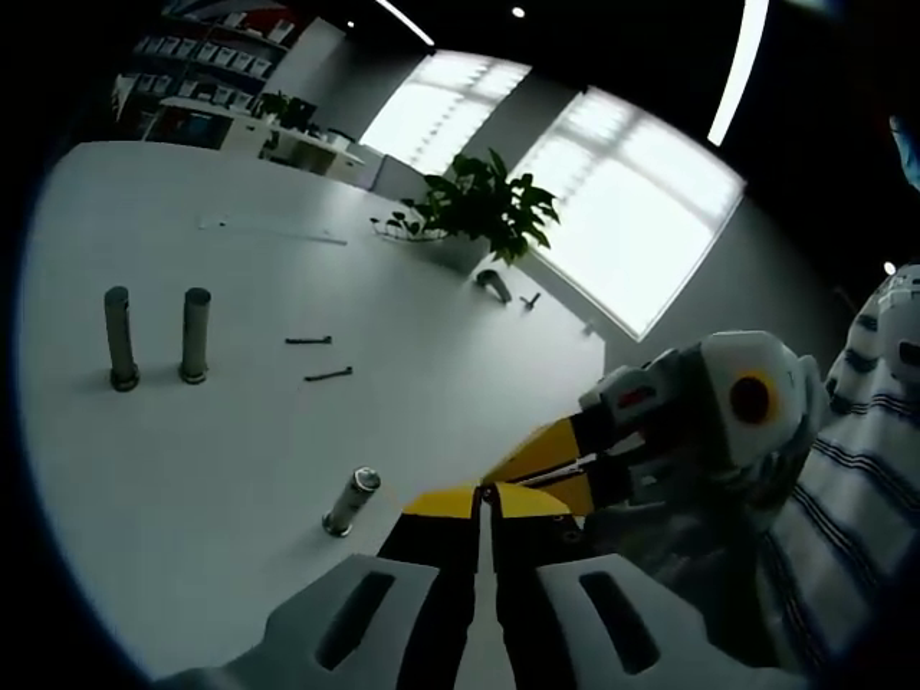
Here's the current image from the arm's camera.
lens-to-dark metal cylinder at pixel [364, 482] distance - 12 cm.
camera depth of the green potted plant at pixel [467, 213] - 78 cm.
